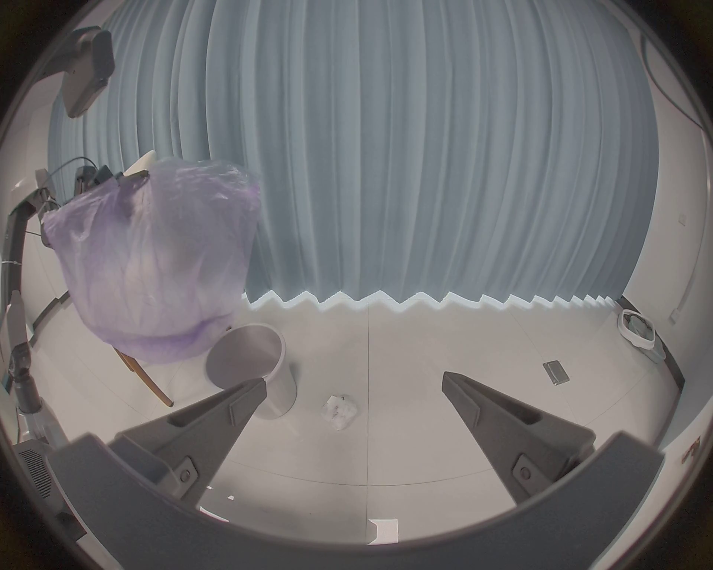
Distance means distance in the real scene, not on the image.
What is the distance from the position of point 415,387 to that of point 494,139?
35.32 inches

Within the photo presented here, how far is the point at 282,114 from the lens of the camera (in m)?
0.54

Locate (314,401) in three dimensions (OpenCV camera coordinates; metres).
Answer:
(-0.126, 0.350, 0.528)

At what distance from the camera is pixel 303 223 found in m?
0.76

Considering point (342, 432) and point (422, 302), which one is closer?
point (342, 432)

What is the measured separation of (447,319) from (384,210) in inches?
21.27

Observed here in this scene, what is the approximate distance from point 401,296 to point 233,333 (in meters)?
0.70

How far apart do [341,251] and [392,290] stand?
30.8 cm

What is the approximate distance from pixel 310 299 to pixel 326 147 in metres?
0.68

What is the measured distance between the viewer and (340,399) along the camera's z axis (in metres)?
0.48

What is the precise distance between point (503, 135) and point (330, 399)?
40.33 inches

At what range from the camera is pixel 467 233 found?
2.310 feet

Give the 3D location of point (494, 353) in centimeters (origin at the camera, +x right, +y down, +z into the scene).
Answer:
(54.6, 26.2, 63.3)

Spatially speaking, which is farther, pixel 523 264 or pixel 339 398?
pixel 523 264

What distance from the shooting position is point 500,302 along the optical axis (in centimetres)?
87.0

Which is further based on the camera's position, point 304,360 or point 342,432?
point 304,360

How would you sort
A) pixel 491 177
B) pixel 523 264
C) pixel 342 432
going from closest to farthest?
pixel 342 432 → pixel 491 177 → pixel 523 264

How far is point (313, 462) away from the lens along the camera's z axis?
38.4cm

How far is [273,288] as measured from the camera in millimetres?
974

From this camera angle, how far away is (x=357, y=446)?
1.385 ft

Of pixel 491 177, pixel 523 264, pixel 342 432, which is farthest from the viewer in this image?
pixel 523 264

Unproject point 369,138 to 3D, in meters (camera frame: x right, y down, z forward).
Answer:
(0.046, -0.491, 0.543)

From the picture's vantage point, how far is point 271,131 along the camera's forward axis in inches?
21.66
